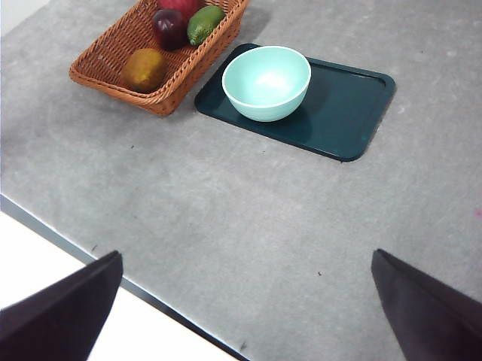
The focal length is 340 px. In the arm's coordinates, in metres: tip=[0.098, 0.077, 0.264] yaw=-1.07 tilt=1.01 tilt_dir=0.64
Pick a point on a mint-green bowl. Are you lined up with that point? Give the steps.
Mint-green bowl: pixel (266, 80)
Spot straight below the gripper: below the image
Offset right in the image ≈ -0.016 m
Offset up in the image ≈ 0.369 m
Image right, in the arm's axes = (cos(yaw), sin(yaw)) = (cos(-1.07), sin(-1.07)) = (0.480, -0.877)
Image up, in the arm's axes = (-sin(yaw), cos(yaw)) = (0.877, 0.480)
Move = offset right * image right + offset up * image up = -0.016 * (0.480, -0.877) + 0.369 * (0.877, 0.480) = (0.316, 0.191) m
Goal = tip + move = (0.098, 0.077) + (0.316, 0.191) = (0.414, 0.268) m
Distance to move = sqrt(0.316^2 + 0.191^2) = 0.369 m
Lined up (within 0.02 m)? 0.369 >= 0.02, so no
